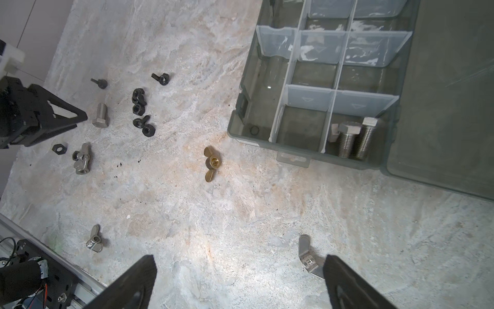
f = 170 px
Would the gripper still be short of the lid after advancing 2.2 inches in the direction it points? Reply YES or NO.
YES.
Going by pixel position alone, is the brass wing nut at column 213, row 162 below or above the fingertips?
Above.
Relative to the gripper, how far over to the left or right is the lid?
10.1 inches right.
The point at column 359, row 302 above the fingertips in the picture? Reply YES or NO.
NO.
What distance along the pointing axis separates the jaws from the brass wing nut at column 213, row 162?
Roughly 8.0 inches.
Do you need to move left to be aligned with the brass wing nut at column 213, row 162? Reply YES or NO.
YES.
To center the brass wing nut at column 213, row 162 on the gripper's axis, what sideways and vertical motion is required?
1.6 inches left; 1.7 inches down.
